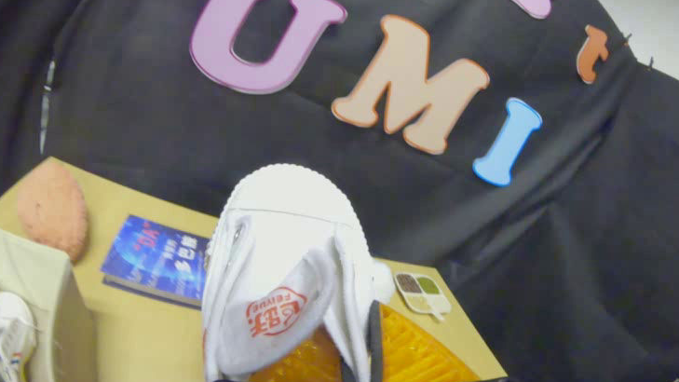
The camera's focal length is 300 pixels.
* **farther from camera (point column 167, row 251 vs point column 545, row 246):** point column 545, row 246
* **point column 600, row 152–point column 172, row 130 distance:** 146.0 centimeters
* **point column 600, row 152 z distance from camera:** 87.9 centimeters
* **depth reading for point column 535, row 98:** 78.5 centimeters
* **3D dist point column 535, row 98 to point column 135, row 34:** 115.3 centimeters
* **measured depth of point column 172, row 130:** 66.6 centimeters
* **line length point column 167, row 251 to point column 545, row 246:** 121.1 centimeters
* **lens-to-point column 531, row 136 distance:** 85.7 centimeters
